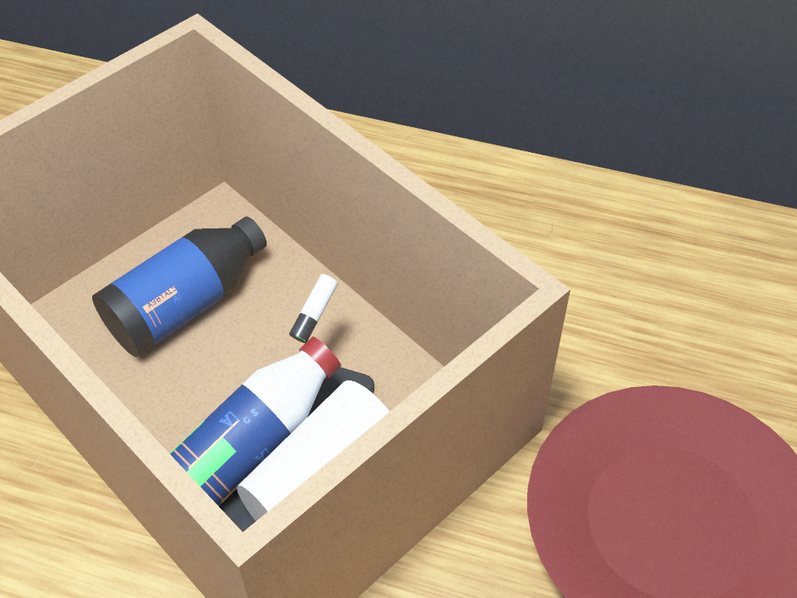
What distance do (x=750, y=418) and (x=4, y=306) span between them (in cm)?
52.0

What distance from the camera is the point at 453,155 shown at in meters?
0.950

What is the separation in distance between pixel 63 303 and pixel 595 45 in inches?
21.77

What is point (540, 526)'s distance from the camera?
0.708 metres

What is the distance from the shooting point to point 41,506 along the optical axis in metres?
0.738

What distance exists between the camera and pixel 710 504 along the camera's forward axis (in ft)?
2.397

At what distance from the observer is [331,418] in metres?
0.698

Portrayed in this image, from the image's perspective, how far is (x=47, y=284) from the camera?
2.773 ft

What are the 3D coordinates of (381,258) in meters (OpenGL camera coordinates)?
(-0.013, 0.030, -0.779)

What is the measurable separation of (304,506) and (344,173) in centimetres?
27.9

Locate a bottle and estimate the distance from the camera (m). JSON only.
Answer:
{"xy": [177, 284], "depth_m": 0.790}

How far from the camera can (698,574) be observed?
0.699 metres

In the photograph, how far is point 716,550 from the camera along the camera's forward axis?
0.710m

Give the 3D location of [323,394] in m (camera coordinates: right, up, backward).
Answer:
(-0.057, -0.072, -0.780)

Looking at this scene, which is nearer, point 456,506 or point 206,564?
point 206,564

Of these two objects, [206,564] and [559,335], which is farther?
[559,335]

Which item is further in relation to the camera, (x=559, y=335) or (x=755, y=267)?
(x=755, y=267)

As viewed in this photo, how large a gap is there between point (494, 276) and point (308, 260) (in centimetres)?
24.4
